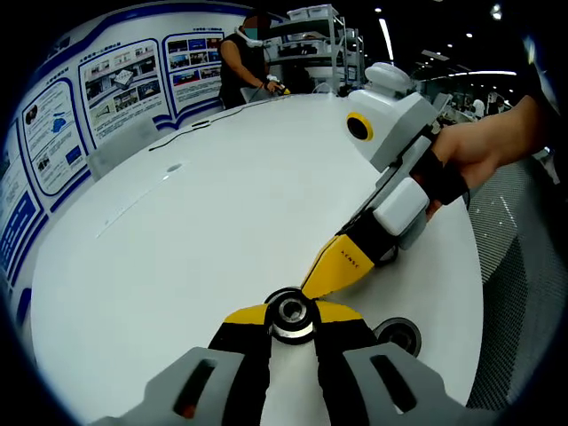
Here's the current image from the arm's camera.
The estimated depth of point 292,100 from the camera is 104.1 centimeters.
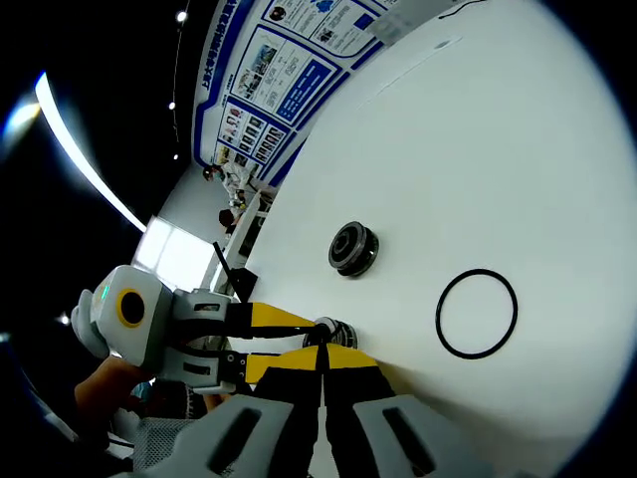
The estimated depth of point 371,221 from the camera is 18.3 centimeters.
